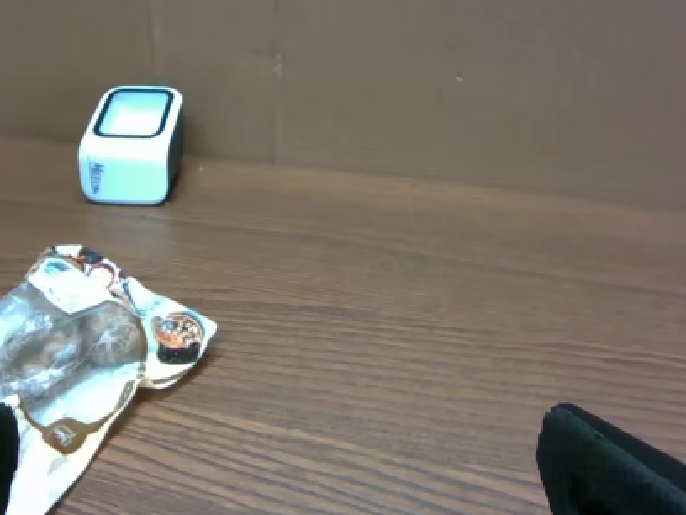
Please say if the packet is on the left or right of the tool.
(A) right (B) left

B

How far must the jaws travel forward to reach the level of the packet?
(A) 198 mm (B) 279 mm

A

